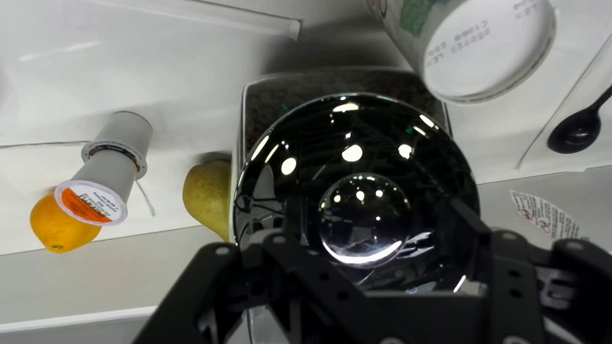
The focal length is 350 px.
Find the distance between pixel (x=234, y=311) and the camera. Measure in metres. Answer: Estimated at 0.116 m.
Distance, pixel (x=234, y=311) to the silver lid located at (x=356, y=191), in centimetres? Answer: Looks like 8.7 cm.
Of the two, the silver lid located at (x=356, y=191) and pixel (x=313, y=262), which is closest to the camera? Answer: Pixel (x=313, y=262).
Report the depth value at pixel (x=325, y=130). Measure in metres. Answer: Maybe 0.185 m.
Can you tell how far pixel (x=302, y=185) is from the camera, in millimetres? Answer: About 181 mm from the camera.
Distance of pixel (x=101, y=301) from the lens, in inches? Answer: Close to 15.7 in.
